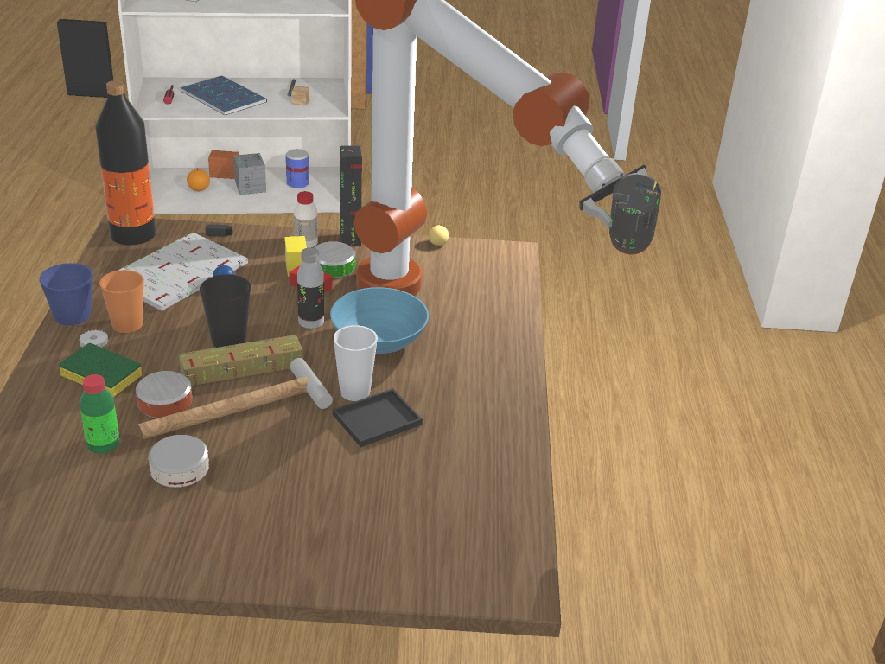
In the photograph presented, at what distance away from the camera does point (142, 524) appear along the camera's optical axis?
1576mm

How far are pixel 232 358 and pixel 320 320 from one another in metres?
0.201

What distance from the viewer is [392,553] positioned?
155.5cm

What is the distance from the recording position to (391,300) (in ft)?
6.582

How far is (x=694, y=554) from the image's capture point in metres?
2.437

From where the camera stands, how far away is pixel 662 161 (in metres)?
4.016

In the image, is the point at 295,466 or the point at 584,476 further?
the point at 584,476

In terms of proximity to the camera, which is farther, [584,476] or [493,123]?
[493,123]

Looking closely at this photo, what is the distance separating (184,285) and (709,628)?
1229mm

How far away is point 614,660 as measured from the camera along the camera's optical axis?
2.192m

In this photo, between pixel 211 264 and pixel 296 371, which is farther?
pixel 211 264

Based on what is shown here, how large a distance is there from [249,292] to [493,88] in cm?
52.3

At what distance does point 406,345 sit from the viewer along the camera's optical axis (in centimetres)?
190.8

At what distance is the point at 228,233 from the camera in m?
2.229

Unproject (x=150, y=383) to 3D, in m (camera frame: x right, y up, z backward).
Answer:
(-0.458, -0.081, -1.780)

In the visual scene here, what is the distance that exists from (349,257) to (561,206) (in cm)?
169.8

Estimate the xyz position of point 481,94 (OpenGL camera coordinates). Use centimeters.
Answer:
(15.4, 92.6, -442.2)
